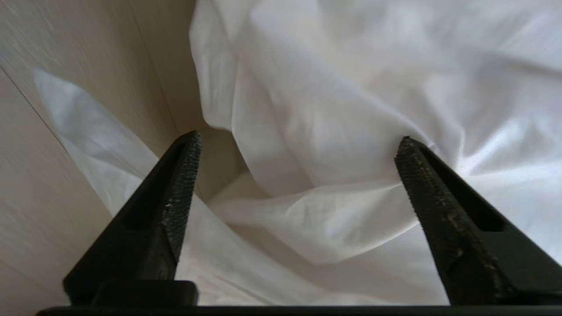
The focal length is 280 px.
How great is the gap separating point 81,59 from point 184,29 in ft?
0.596

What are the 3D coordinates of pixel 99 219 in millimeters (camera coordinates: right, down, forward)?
(-402, 132, 629)

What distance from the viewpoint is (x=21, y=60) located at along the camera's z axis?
0.415 m

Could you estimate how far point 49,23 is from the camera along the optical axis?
0.414m

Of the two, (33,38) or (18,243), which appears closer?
(33,38)

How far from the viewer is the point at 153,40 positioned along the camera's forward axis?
1.685 feet

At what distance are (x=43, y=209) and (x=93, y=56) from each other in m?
0.316

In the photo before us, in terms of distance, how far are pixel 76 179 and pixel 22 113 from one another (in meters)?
0.150

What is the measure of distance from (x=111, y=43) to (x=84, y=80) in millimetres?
78

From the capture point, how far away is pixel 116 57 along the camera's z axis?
488mm

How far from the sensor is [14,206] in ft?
1.702

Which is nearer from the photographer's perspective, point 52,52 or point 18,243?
point 52,52

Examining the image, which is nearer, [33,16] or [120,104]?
[33,16]

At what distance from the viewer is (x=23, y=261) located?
581 millimetres

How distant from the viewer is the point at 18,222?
53.8 centimetres

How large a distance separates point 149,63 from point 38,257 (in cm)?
47.2

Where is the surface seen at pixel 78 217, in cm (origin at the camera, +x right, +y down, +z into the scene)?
(-42.8, 12.3, 59.8)

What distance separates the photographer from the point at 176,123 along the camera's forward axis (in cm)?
62.6

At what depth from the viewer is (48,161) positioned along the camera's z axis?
50.9 centimetres

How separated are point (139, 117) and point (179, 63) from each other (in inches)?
5.28

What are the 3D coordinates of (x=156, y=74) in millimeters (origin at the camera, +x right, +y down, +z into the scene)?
(-239, -164, 546)
